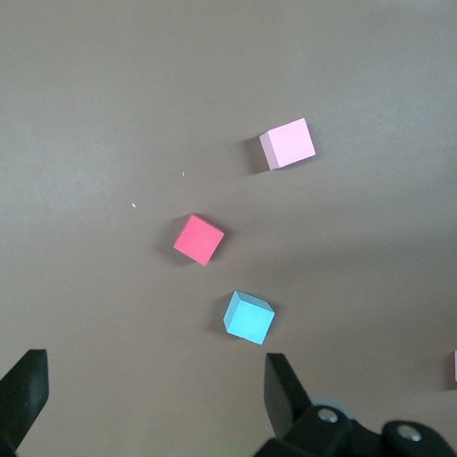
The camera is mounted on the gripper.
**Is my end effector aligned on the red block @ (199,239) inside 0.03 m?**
Nope

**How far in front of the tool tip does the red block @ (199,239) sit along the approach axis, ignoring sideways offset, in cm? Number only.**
42.2

